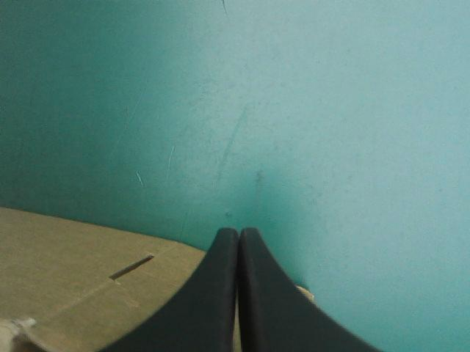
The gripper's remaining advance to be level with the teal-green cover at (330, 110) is 16.9 cm.
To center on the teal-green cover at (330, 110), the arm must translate right.
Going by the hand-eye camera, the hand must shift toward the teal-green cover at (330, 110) up.
